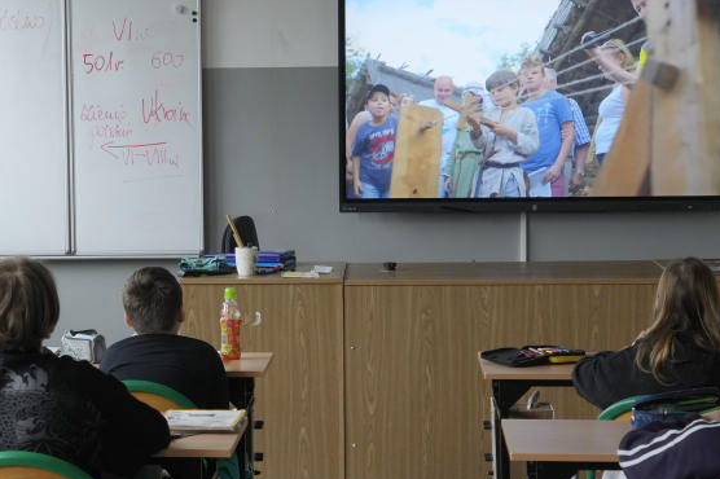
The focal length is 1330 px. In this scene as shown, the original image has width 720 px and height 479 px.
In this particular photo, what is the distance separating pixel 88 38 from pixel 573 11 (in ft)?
8.21

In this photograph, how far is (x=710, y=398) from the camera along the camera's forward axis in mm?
3214

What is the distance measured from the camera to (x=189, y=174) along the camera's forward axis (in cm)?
702

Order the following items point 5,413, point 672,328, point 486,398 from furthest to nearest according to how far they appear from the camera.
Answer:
1. point 486,398
2. point 672,328
3. point 5,413

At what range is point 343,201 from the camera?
701 centimetres

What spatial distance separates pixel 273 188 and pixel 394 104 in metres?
0.77

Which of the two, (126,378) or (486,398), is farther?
(486,398)

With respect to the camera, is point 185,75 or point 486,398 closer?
point 486,398

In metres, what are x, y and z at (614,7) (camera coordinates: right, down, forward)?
(1.28, -1.17, 6.93)

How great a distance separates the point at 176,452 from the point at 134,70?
423 cm

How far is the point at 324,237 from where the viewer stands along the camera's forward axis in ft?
23.4

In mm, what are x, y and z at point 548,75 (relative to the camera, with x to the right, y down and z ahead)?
(960, -835, 6951)

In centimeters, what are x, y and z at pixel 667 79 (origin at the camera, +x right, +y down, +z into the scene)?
(156, -81, 694)

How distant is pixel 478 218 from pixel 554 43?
3.20 ft

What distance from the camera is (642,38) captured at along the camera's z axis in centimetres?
693

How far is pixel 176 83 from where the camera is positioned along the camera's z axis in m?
6.98

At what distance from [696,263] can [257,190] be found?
382cm

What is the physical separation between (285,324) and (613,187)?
2375 millimetres

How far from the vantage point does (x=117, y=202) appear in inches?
276

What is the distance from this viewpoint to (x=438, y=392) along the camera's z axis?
210 inches

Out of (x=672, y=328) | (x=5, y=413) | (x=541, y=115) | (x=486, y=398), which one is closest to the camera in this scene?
(x=5, y=413)

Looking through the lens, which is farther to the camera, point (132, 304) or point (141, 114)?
point (141, 114)

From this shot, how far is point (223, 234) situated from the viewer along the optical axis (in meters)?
6.72
